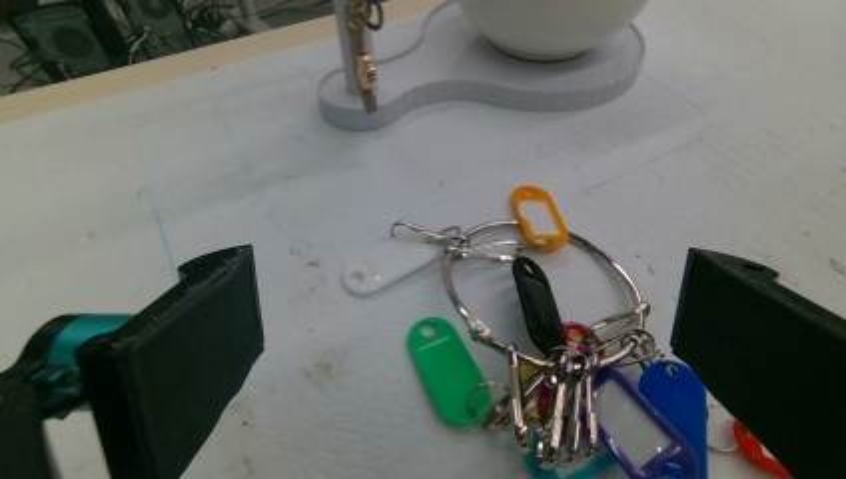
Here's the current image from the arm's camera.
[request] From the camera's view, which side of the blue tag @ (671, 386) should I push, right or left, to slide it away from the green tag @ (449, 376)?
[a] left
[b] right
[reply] a
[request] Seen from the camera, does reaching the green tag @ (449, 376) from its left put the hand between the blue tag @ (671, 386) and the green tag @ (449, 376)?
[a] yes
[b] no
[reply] b
